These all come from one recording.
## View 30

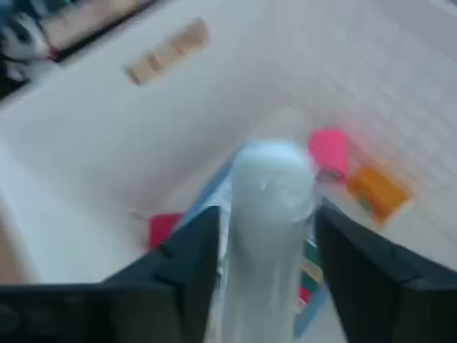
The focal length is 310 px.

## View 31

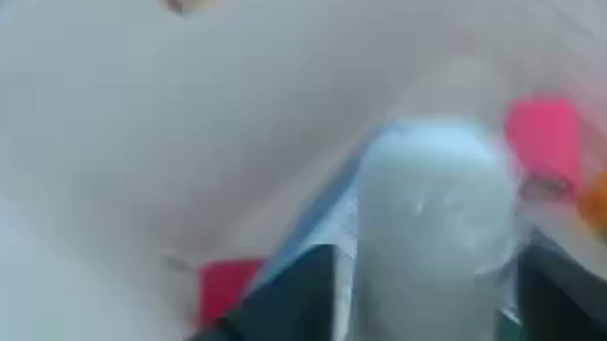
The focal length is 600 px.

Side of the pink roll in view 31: right.
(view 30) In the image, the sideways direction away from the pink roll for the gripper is left.
